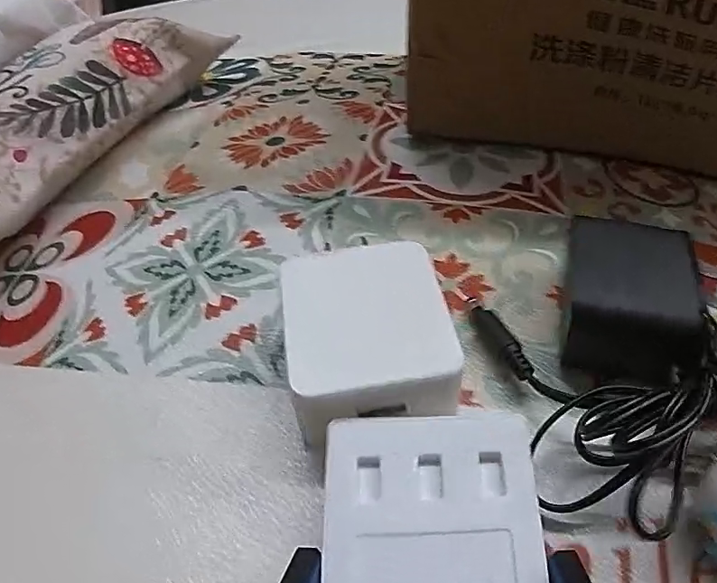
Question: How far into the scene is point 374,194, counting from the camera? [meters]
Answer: 0.229

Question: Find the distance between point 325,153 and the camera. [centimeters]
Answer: 25.5

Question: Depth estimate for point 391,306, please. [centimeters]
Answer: 14.7

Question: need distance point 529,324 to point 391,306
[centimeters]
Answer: 5.1

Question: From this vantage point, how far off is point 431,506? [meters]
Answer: 0.109

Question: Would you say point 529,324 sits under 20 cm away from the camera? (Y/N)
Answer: Y

